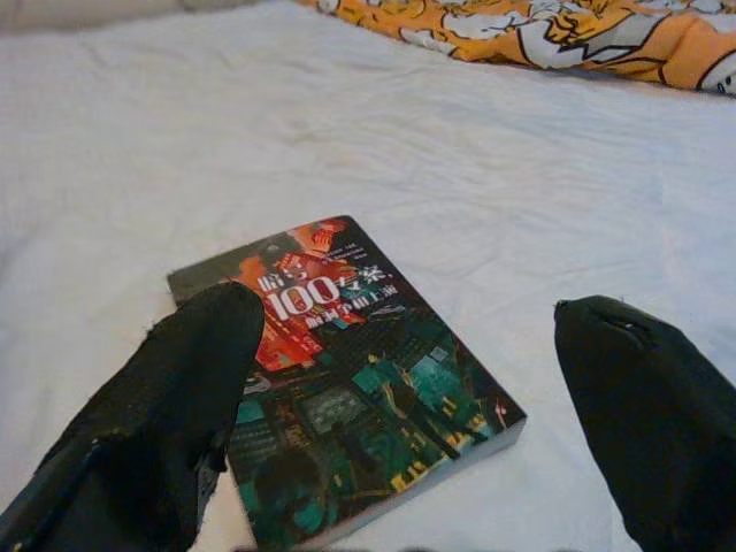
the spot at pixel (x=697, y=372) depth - 0.067 metres
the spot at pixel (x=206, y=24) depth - 0.878 metres
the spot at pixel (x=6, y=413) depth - 0.254 metres
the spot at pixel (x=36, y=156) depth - 0.483 metres
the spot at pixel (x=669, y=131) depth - 0.552 metres
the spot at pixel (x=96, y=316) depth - 0.309 metres
